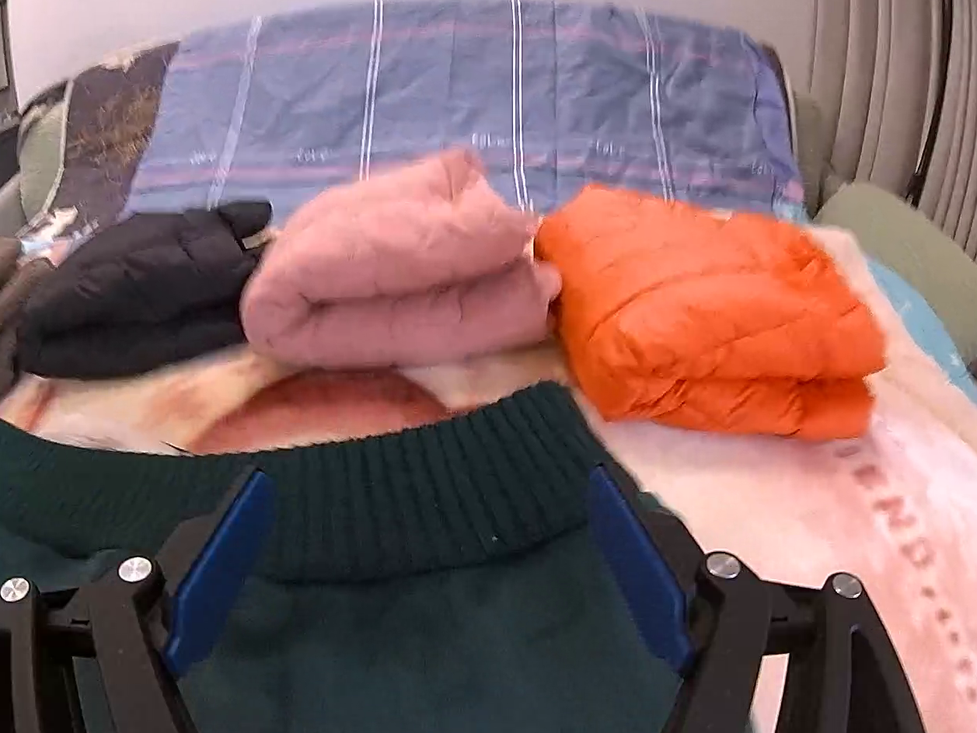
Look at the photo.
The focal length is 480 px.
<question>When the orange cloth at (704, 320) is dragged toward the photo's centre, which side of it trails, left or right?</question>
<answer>right</answer>
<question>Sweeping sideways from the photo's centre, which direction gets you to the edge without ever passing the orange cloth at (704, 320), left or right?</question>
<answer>left</answer>
